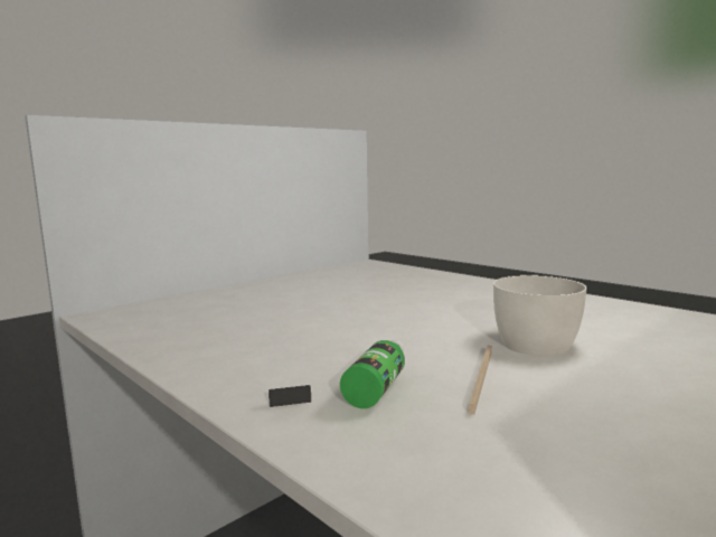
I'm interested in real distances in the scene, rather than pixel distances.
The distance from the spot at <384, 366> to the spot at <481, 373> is 17.7 centimetres.
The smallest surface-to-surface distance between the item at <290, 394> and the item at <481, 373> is 23.6 centimetres.
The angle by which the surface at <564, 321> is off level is 83°.
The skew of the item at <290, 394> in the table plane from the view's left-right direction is 13°.
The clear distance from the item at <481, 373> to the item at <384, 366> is 12.0 centimetres.
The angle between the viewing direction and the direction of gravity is 79°.
